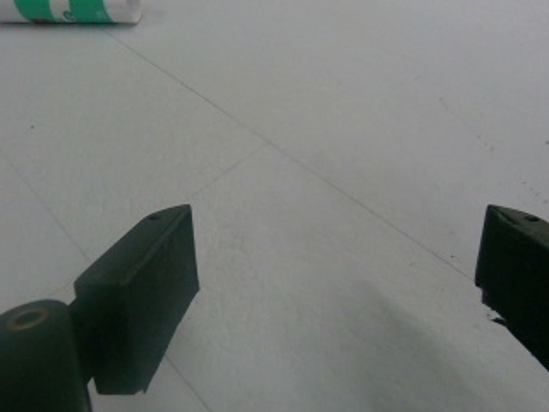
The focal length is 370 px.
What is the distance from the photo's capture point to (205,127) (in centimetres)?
19.1

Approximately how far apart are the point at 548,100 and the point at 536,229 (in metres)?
0.162

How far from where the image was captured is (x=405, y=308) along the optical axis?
130 millimetres

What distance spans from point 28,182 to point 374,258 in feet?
0.510

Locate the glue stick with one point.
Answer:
[60,9]

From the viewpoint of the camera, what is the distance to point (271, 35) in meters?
0.242

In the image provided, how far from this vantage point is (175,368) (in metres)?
0.123

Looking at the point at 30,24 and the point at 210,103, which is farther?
the point at 30,24

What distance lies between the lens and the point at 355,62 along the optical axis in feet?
0.720

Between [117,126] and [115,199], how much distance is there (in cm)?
4.9

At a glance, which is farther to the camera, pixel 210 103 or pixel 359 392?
pixel 210 103

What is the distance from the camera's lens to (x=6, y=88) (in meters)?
0.219

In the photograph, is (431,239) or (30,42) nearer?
(431,239)

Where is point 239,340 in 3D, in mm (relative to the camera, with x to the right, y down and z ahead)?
(-12, 46, 127)

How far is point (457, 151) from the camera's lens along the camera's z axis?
0.567 feet

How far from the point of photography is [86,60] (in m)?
0.233

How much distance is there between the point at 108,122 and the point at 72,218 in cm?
6.0

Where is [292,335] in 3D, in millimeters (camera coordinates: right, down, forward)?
(6, 44, 127)
